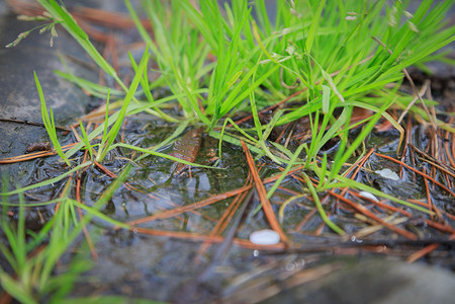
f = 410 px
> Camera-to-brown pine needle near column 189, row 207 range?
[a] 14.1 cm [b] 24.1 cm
a
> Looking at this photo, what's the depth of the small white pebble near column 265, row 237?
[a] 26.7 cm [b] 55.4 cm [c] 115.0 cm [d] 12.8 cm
d
